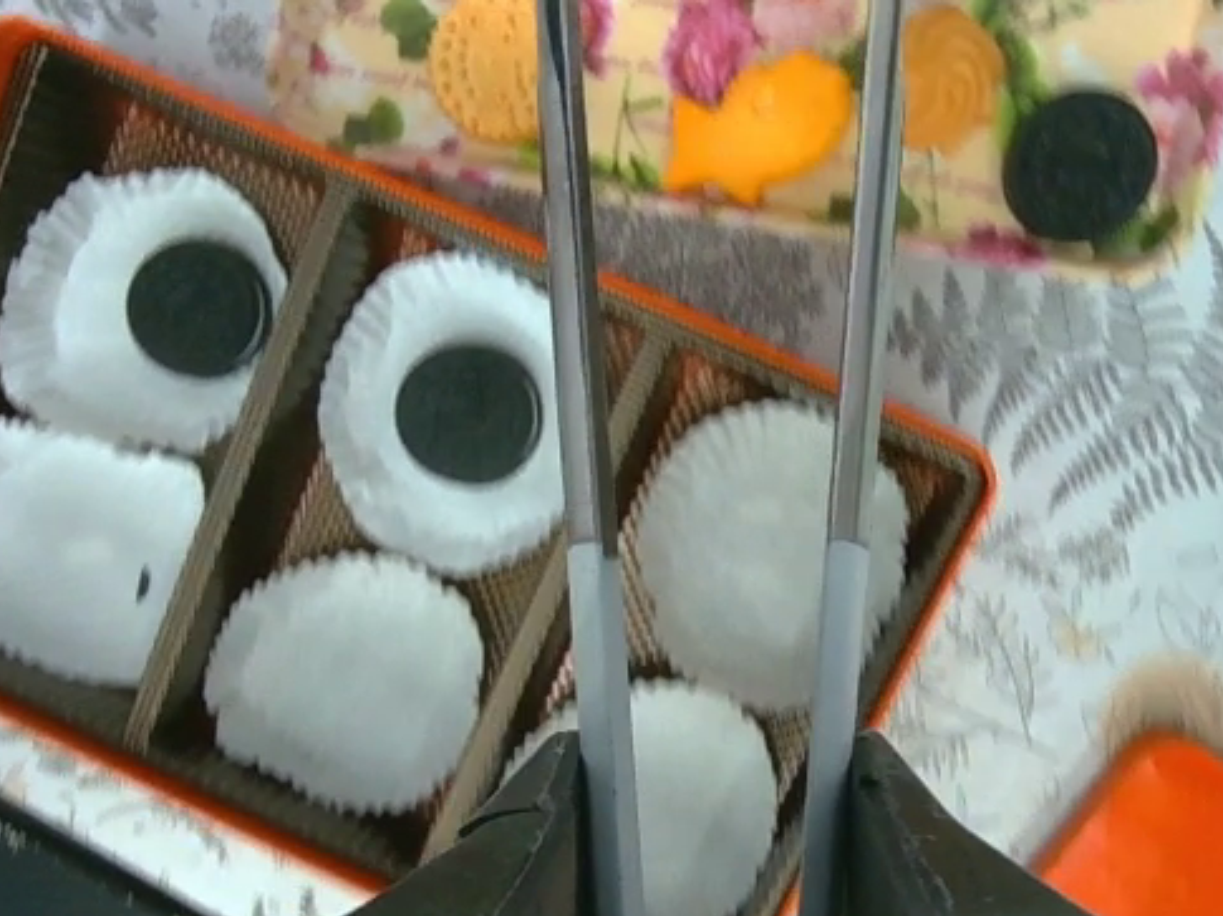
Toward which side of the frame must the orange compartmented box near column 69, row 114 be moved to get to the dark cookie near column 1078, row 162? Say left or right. right
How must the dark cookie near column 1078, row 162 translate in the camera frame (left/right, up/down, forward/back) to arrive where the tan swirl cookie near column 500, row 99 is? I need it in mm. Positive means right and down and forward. -178, -25, 11
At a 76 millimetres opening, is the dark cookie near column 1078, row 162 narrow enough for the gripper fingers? Yes
